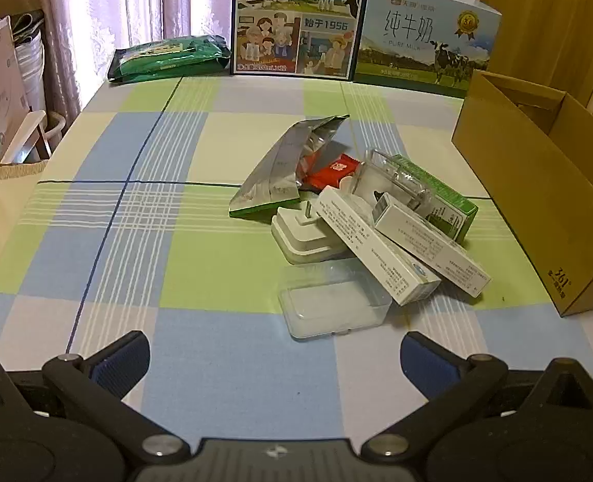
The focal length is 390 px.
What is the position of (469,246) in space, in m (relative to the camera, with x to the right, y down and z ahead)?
(0.196, 0.006, 0.407)

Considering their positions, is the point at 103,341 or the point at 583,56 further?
the point at 583,56

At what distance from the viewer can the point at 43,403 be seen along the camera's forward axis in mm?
74

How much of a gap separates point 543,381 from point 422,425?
0.035 meters

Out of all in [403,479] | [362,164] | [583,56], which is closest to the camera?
[403,479]

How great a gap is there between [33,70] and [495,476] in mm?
1635

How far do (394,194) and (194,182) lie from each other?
0.224 m

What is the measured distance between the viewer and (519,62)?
774 millimetres

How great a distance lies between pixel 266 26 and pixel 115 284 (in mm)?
494

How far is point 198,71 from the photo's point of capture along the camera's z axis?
0.623 m

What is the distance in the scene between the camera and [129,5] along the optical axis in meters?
1.217

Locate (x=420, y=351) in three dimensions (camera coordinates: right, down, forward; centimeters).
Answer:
(4.0, 3.5, 11.5)

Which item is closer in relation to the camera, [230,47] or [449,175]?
[449,175]

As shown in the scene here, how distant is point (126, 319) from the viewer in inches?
11.68

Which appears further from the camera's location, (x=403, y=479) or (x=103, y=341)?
(x=103, y=341)

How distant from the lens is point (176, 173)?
1.434 ft

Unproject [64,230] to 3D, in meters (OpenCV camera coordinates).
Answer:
(-0.245, -0.011, 0.356)

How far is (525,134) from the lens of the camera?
0.386m

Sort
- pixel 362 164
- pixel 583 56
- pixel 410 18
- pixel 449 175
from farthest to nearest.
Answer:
1. pixel 583 56
2. pixel 410 18
3. pixel 449 175
4. pixel 362 164

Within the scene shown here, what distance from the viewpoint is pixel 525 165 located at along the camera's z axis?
15.52 inches

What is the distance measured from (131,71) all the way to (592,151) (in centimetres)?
77.7

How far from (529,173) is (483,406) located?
1.331ft

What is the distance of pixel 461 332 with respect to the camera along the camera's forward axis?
1.060 ft
